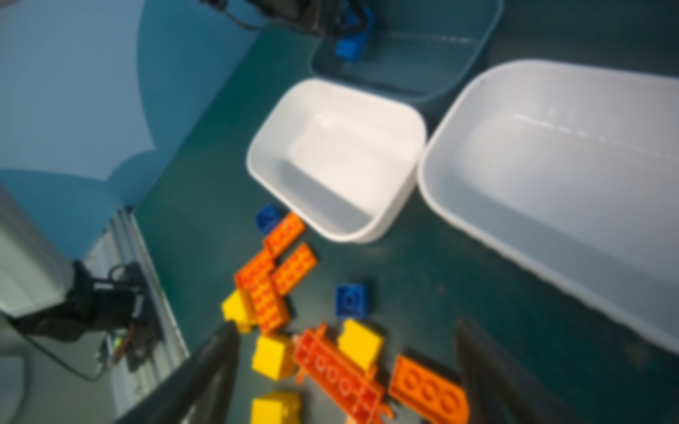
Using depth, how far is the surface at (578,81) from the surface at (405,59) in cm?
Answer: 22.0
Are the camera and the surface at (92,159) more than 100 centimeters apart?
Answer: No.
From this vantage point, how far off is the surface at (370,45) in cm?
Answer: 41.5
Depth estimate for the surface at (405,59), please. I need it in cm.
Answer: 37.0
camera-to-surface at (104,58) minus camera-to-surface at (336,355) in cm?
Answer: 24.4
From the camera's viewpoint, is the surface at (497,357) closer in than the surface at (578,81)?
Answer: Yes.
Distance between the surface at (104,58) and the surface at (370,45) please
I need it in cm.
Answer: 54.5
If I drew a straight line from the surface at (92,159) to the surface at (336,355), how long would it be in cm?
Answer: 68.3
